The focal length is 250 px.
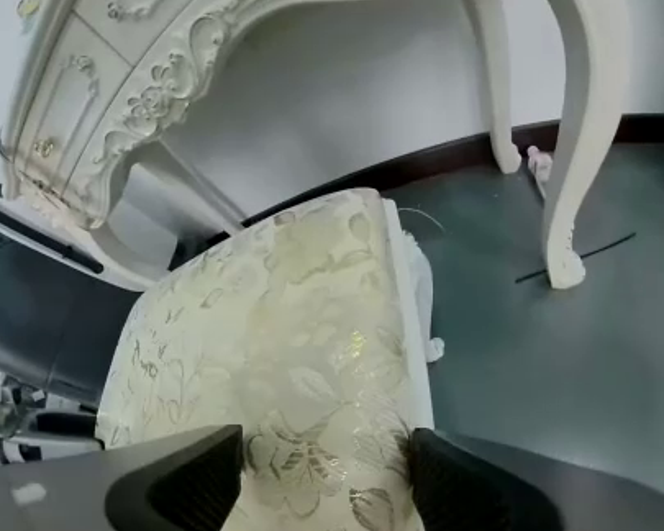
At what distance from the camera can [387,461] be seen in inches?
2.60

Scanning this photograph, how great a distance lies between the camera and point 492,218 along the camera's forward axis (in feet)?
1.894

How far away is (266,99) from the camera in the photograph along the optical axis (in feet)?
2.047

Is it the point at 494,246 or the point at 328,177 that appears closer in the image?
the point at 494,246

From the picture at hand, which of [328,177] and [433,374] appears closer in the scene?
[433,374]

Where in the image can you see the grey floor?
(625, 376)

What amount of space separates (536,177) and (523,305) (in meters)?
0.378

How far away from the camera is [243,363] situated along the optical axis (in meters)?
0.102

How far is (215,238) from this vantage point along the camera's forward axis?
108.1 centimetres

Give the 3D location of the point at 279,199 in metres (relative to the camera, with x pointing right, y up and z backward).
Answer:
(-0.190, 0.247, -0.911)

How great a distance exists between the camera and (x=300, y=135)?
2.332ft

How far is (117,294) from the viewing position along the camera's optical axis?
61.4cm

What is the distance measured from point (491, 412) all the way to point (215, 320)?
482 mm

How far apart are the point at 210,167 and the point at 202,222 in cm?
27.8

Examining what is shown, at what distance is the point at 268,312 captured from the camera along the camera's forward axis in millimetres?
112

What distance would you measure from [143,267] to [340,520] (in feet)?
2.379

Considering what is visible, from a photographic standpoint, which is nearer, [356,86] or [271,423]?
[271,423]

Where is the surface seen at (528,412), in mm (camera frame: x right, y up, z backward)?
(354, -243, -322)
